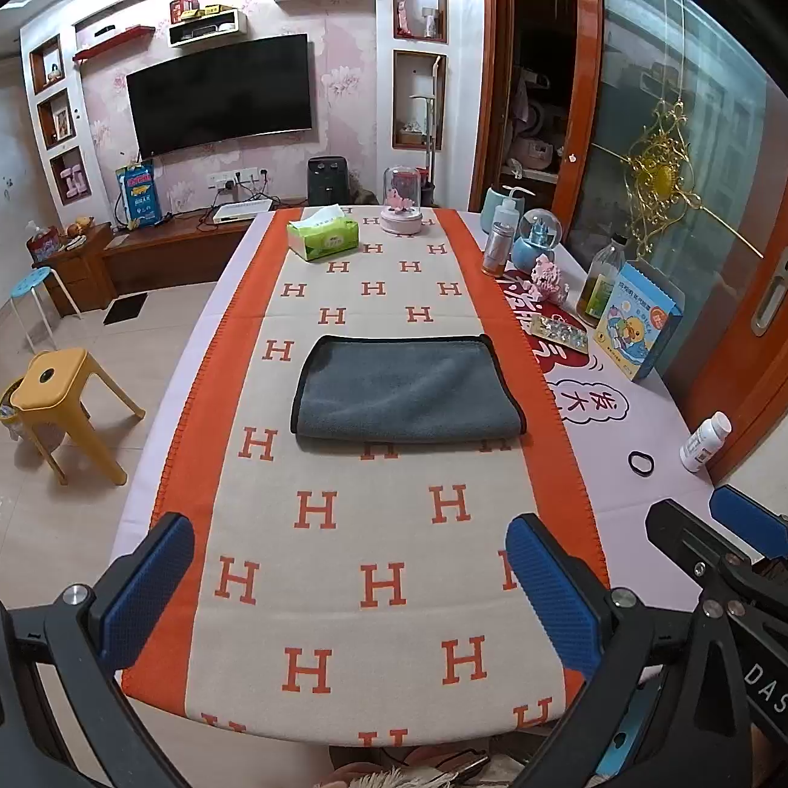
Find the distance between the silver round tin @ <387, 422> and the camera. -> not in the image
distance from camera to the snow globe @ <537, 240>? -> 0.68 meters
Find the green tissue box. Give the pixel, then the depth in m. -> <323, 240>, 0.74 meters
